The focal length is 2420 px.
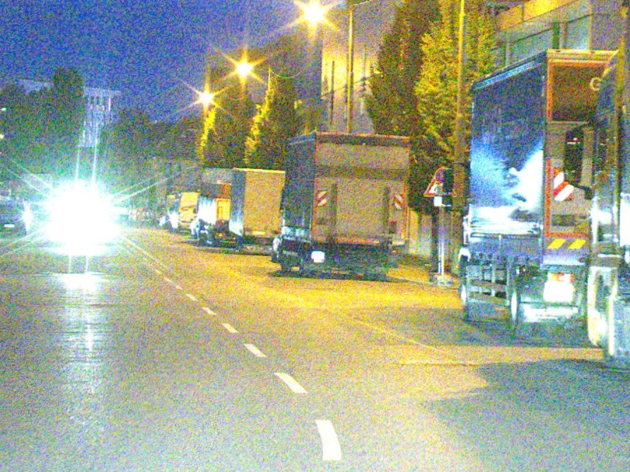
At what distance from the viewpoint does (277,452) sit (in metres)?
15.9

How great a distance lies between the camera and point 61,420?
18.0 metres

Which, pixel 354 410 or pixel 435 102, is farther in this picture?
pixel 435 102

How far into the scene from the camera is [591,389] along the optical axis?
2213cm

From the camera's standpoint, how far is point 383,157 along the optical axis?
64.9m

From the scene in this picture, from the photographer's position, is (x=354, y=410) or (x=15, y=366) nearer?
(x=354, y=410)

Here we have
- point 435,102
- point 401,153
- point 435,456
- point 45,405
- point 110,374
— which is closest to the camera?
point 435,456

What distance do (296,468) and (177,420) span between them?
131 inches

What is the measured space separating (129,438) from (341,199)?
47964 mm

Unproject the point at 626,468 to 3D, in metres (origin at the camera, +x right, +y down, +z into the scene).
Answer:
(1.95, 1.45, 15.13)

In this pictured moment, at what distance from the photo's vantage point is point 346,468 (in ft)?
49.1

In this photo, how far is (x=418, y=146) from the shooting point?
213ft

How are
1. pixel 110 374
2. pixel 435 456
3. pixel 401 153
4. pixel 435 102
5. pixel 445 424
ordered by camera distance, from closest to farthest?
pixel 435 456, pixel 445 424, pixel 110 374, pixel 401 153, pixel 435 102

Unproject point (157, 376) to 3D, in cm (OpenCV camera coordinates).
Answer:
(-151, 134, 2330)

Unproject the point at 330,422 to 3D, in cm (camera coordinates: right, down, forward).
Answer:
(12, 139, 1813)

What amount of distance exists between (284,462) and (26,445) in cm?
194

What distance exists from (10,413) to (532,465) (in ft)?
16.5

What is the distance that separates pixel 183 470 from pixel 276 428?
2929mm

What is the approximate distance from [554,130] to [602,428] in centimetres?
1369

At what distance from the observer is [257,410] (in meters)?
19.0

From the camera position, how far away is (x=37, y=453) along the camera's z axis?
15.7m

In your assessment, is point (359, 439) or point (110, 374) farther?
point (110, 374)

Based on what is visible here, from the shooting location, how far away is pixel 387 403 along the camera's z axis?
19984 mm
